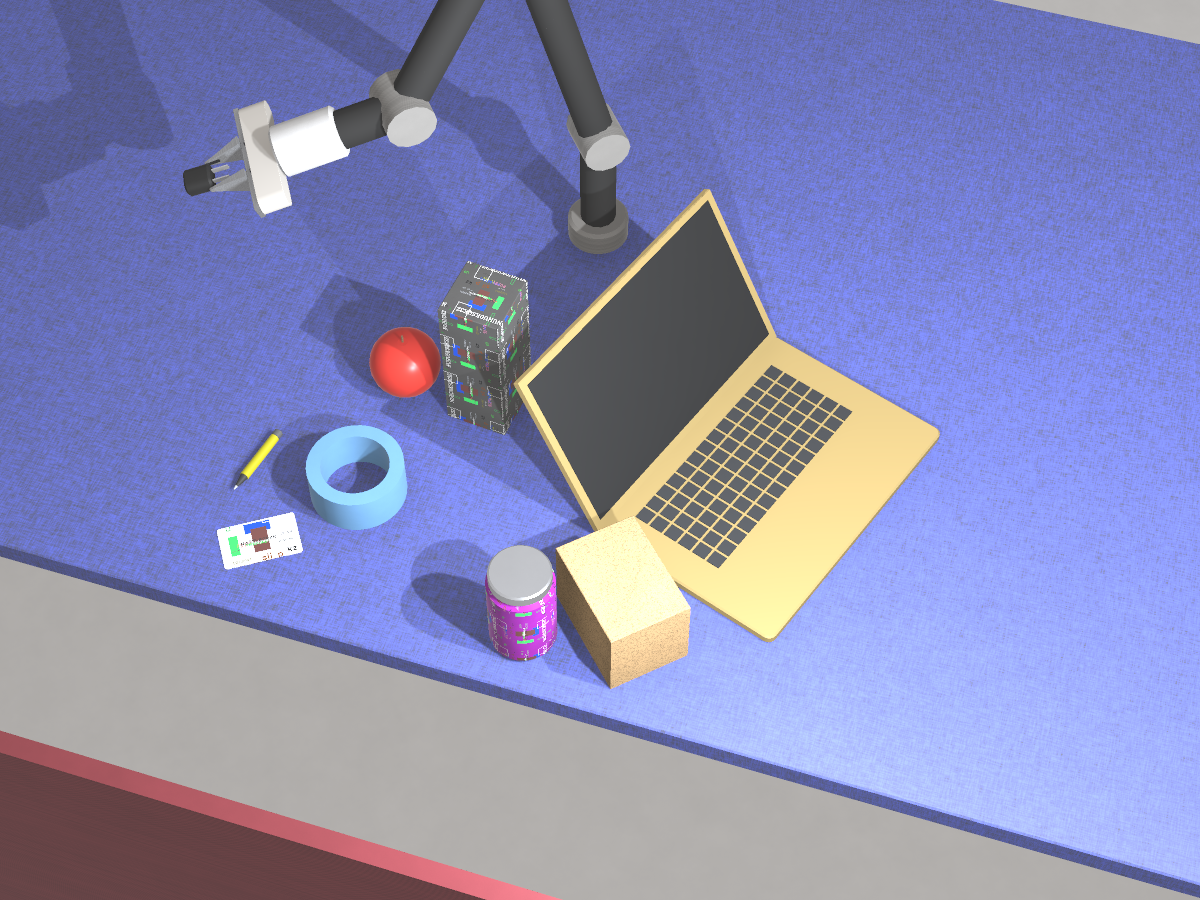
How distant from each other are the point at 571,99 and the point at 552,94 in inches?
14.47

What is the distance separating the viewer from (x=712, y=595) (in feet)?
7.44

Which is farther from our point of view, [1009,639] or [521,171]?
[521,171]

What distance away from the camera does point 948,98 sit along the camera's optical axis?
8.913 ft

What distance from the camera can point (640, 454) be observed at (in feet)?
7.69

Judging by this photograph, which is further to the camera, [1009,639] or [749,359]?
[749,359]

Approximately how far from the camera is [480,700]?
311.7cm

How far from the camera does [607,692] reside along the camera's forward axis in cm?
221.4

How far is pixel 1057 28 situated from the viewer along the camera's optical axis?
279.1 centimetres

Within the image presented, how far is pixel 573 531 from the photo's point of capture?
2.33 meters

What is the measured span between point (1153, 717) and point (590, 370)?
689mm

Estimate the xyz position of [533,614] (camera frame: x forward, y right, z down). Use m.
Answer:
(2.159, -0.067, 0.167)

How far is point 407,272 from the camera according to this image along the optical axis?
254.7 cm

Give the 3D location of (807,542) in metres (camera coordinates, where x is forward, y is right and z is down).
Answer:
(2.308, 0.225, 0.100)

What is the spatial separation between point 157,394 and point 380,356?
0.27 m

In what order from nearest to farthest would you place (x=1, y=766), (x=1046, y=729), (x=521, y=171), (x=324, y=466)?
(x=1, y=766) → (x=1046, y=729) → (x=324, y=466) → (x=521, y=171)

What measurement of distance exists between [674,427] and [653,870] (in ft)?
2.77
